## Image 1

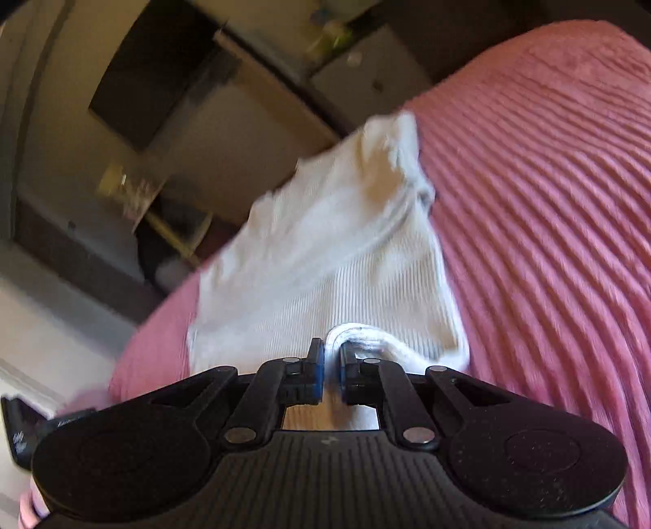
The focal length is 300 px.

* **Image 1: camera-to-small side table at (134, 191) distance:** 1.6 m.
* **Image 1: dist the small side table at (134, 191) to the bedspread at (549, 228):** 2.1 m.
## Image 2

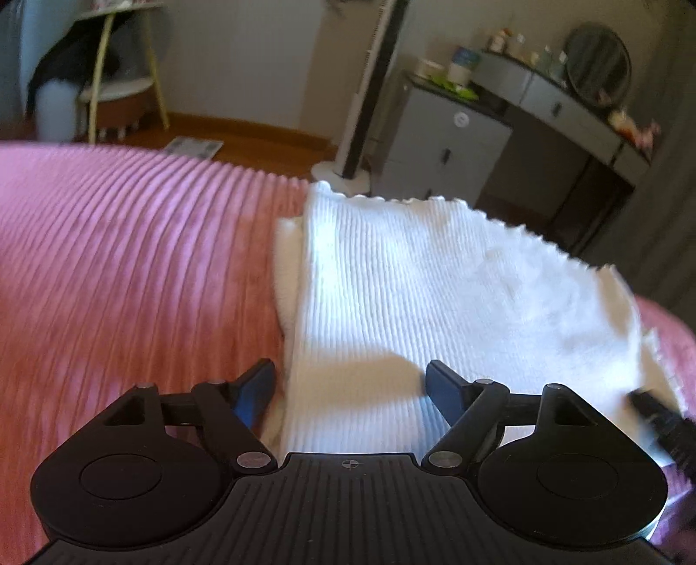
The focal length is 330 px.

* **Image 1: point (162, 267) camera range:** 2.0 m.
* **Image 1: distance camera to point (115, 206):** 2.0 m.
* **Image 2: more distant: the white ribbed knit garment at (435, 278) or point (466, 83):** Point (466, 83).
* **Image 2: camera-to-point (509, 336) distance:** 0.2 m.
